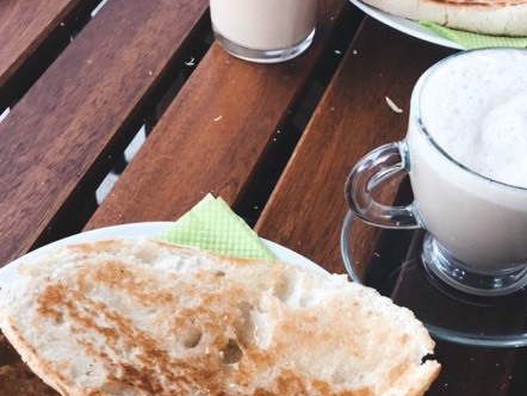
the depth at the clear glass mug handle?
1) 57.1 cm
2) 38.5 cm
1
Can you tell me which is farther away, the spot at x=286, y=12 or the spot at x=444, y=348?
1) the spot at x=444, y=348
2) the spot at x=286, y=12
2
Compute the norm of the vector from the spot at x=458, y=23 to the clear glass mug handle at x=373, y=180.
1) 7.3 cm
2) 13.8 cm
2
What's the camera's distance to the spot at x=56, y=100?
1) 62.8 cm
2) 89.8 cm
1
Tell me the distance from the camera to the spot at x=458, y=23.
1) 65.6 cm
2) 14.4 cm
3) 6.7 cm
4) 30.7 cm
1
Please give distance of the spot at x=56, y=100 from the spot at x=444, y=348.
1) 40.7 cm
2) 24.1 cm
2
